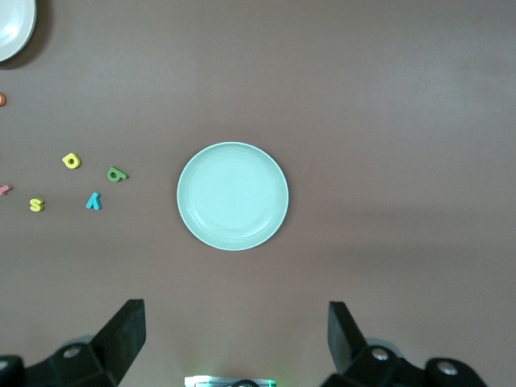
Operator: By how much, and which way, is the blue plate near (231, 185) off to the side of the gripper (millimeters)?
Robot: 37 mm left
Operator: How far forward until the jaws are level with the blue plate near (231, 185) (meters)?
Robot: about 0.414 m
